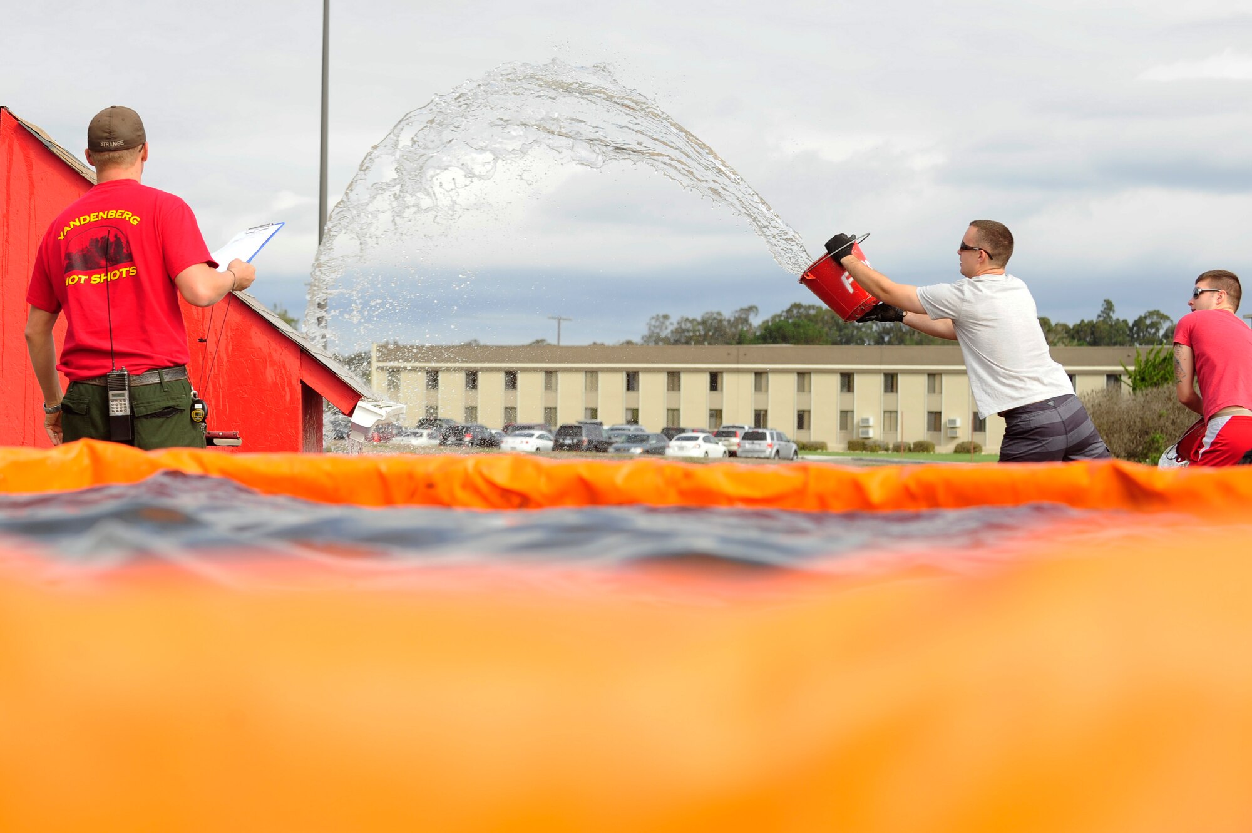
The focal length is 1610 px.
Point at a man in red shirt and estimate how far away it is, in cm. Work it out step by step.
Position in the image: (121, 296)
Edges: (116, 439), (126, 109)
Size in pixels = sqrt((126 - 116)**2 + (439 - 109)**2) = 330 px
Physical size ~ 102.1 cm
Distance from the camera = focal length * physical size / size in pixels = 1610 * 102.1 / 330 = 498.1 cm
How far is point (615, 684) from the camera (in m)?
3.048
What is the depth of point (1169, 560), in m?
3.148
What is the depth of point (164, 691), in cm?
307.8
